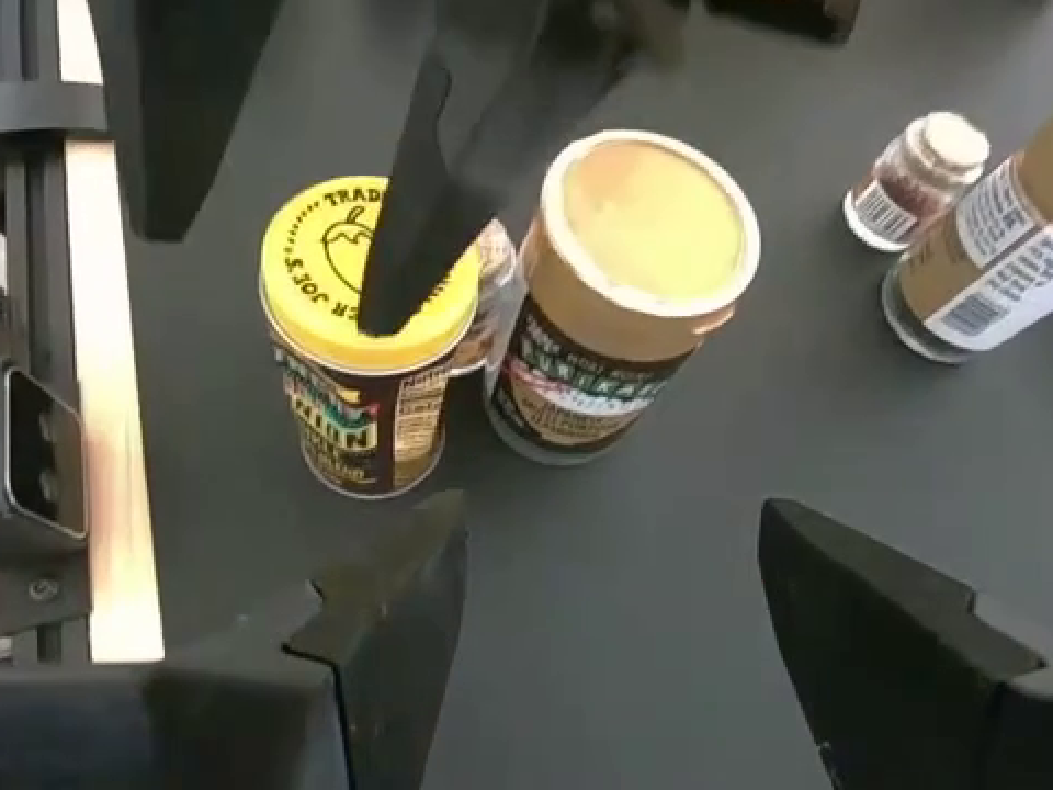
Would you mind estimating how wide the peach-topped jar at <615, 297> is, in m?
0.052 metres
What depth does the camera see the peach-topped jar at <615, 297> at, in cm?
16.9 centimetres
